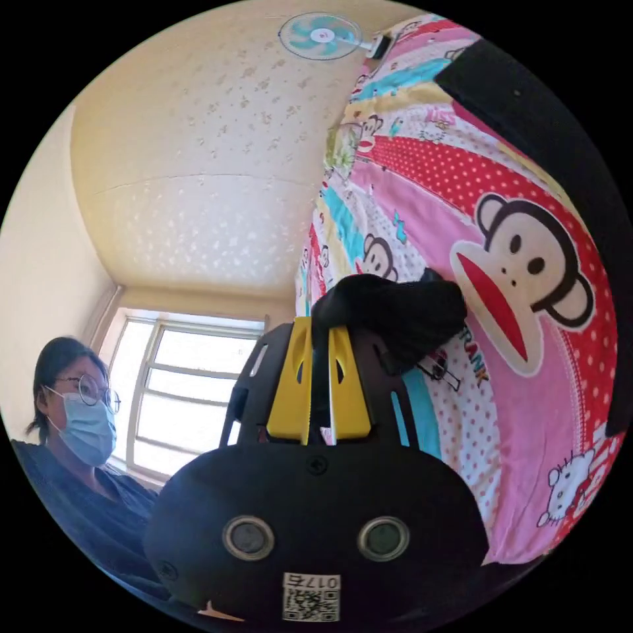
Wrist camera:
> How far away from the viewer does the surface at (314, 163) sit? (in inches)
Around 33.7 in.
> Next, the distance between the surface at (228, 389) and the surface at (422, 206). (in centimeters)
approx 188.2 cm
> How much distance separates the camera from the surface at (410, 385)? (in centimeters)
Somewhere near 28.8 cm.
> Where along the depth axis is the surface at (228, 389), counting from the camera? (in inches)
Approximately 62.4 in.
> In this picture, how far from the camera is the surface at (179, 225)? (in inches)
43.4 in.
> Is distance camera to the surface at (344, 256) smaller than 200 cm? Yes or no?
yes
